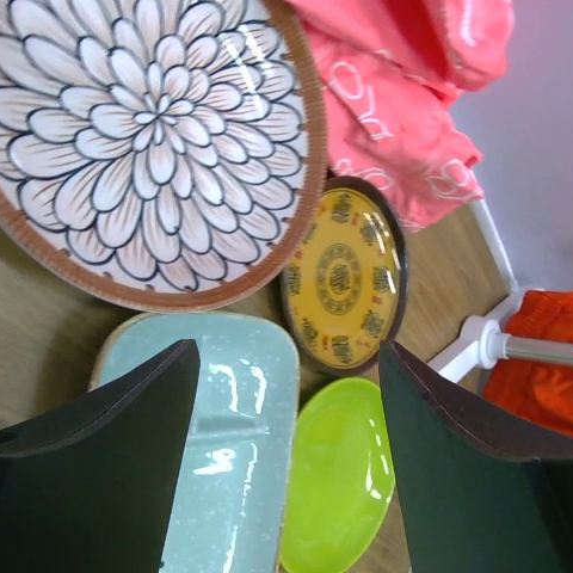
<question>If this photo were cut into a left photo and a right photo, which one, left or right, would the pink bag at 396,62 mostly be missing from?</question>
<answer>left</answer>
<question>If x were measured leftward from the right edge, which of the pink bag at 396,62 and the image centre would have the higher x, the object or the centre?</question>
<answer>the centre</answer>
